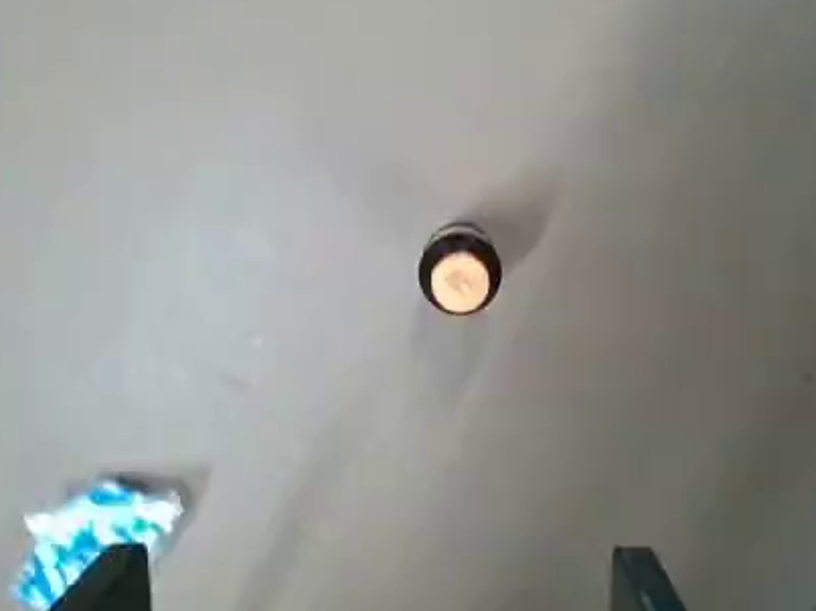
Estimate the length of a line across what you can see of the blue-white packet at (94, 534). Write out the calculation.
Actual size ≈ 12.1 cm
Opposite edges: (22, 569), (183, 492)
Apparent size = √((183 − 22)² + (569 − 492)²) = 178 px
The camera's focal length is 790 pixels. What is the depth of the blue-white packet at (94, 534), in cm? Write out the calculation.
Distance = focal length × actual size / apparent size = 790 × 12.1 / 178 = 53.7 cm
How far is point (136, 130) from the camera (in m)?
0.48
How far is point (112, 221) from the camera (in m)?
0.49
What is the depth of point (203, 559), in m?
0.53
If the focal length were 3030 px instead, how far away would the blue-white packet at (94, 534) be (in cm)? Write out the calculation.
Distance = focal length × actual size / apparent size = 3030 × 12.1 / 178 = 206.0 cm
